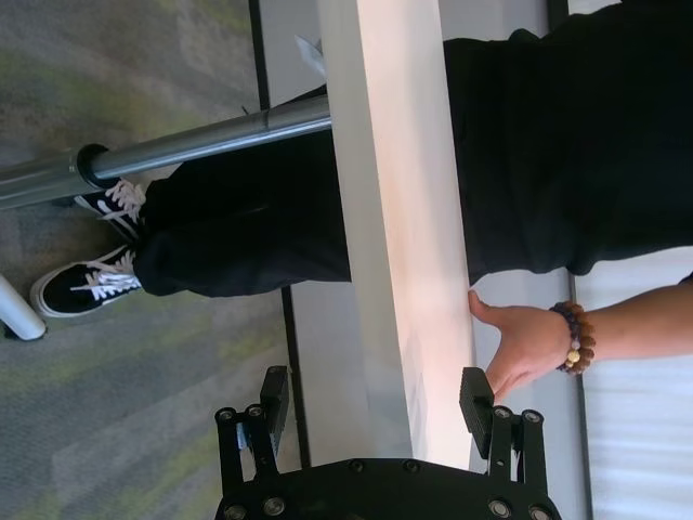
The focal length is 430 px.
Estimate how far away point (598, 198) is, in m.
0.51
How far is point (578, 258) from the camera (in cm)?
57.0
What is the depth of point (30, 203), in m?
0.50
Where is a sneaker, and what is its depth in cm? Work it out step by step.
Position in the image: (78, 287)
Endpoints: (77, 262), (93, 310)
Apparent span = √((93 − 77)² + (310 − 262)²) = 51 px
Physical span ≈ 10.1 cm
Depth = focal length × physical span ÷ apparent span = 430 × 10.1 ÷ 51 = 85.2 cm
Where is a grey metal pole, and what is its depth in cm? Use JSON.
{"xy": [88, 168], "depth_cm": 44.5}
